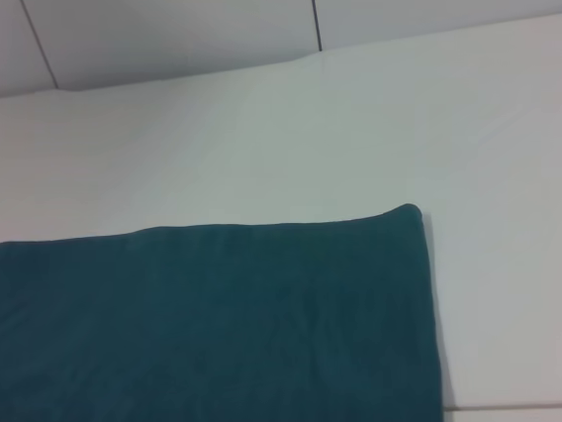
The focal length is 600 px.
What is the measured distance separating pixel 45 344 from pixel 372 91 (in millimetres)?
431

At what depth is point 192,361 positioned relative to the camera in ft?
1.199

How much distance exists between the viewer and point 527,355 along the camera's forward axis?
1.062ft

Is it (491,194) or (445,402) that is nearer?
(445,402)

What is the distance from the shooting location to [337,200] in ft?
1.609

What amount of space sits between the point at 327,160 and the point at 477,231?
0.172 m

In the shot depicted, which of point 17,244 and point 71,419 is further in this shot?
point 17,244

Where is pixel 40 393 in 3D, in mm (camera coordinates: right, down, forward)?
(-146, 111, 369)

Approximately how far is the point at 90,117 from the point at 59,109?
0.072 metres

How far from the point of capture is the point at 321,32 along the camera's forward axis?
30.93 inches

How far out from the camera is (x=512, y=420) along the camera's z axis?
0.292m

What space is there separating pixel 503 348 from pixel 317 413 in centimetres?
10.9

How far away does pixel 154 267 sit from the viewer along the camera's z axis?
1.499 ft

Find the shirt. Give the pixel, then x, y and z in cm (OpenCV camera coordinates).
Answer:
(200, 325), at (-5.2, 7.4, 39.1)

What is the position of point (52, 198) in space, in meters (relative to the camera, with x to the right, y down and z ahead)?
(-0.221, -0.012, 0.592)

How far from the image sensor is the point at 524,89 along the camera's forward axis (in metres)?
0.602

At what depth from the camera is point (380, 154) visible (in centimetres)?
54.4

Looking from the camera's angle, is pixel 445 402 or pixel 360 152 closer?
pixel 445 402
